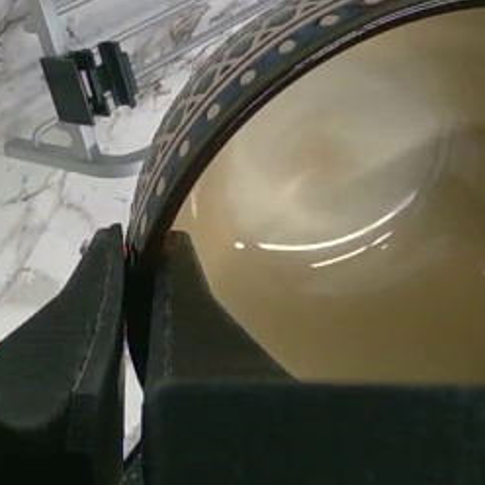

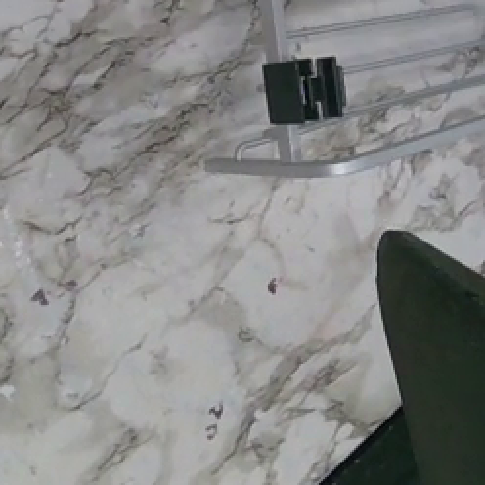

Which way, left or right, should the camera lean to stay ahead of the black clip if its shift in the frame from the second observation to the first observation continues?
left

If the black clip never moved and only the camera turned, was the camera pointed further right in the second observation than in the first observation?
no

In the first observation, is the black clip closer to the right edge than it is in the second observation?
no

